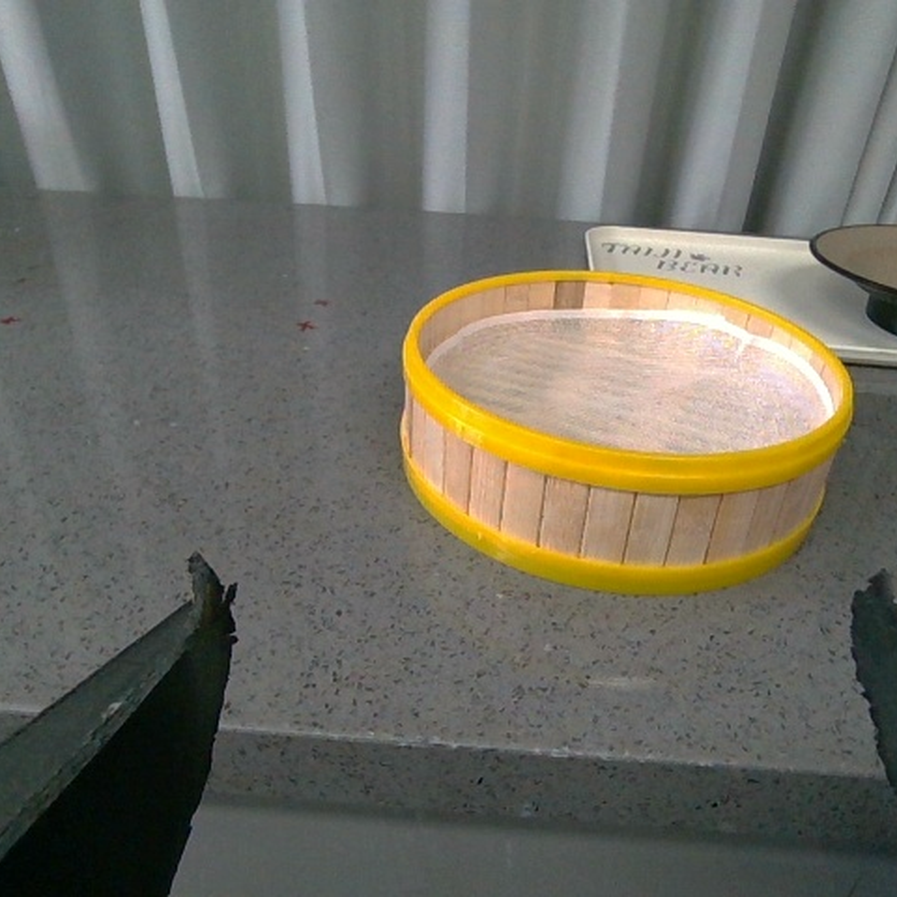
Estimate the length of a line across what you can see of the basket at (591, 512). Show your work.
Real size ~ 18.6 cm
Edges: (406, 397), (828, 467)
Size in pixels = sqrt((828 - 406)**2 + (467 - 397)**2) = 428 px
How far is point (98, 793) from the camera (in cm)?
6.9
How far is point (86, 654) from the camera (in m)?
0.275
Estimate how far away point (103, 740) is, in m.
0.069
